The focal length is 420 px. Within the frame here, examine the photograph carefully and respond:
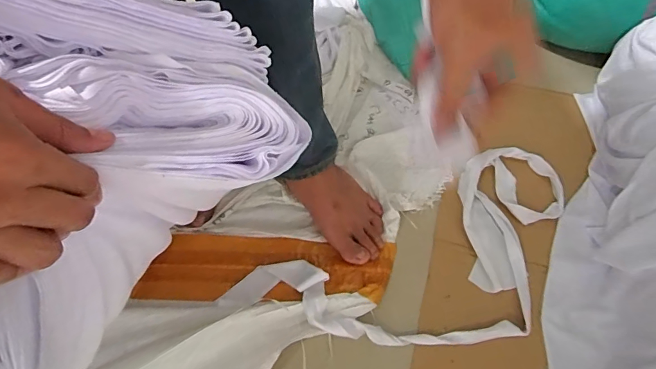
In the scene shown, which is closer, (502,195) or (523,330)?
(523,330)

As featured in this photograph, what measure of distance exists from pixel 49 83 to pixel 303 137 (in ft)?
0.60

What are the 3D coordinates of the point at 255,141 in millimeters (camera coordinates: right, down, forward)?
(-58, -36, 347)

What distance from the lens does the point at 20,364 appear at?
251mm

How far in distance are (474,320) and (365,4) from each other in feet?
2.27

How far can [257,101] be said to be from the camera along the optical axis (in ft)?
1.15

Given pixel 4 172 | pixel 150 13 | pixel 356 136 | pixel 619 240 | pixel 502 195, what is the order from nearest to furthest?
pixel 4 172 < pixel 150 13 < pixel 619 240 < pixel 502 195 < pixel 356 136

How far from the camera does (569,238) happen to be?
2.049 ft

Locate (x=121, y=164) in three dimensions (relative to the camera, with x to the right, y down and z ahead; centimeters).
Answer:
(-14.0, -1.4, 30.0)

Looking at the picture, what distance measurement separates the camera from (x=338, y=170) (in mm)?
683

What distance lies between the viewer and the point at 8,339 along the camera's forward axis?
0.823 feet

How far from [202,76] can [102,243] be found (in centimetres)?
15.3

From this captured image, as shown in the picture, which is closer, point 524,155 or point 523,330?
point 523,330

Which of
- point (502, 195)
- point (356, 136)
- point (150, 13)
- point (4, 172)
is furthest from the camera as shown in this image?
point (356, 136)

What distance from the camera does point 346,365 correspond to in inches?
22.83

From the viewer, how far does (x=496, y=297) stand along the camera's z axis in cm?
59.5

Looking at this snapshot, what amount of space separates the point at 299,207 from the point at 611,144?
1.720 feet

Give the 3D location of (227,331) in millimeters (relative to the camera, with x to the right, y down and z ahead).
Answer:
(-131, 194, 583)

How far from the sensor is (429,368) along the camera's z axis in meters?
0.57

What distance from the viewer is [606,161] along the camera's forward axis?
648mm

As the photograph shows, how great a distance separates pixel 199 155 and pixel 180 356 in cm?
36.8

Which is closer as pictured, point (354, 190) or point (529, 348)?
point (529, 348)

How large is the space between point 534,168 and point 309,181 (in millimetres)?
394
